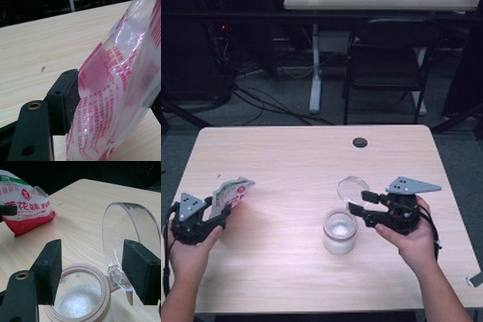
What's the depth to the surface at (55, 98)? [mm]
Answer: 79 millimetres
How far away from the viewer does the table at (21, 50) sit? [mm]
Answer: 332 millimetres
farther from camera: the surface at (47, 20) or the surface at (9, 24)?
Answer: the surface at (9, 24)
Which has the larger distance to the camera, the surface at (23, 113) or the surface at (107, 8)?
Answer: the surface at (107, 8)
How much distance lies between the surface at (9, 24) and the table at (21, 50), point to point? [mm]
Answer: 1417 millimetres
